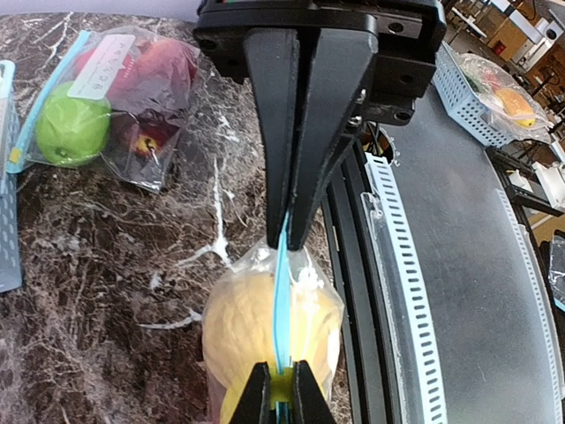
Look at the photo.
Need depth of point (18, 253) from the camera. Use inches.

approx. 7 inches

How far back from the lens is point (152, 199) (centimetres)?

approx. 27 centimetres

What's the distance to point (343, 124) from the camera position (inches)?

approx. 4 inches

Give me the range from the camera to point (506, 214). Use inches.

approx. 20 inches

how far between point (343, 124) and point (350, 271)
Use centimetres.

approx. 23 centimetres

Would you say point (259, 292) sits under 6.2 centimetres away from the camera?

no

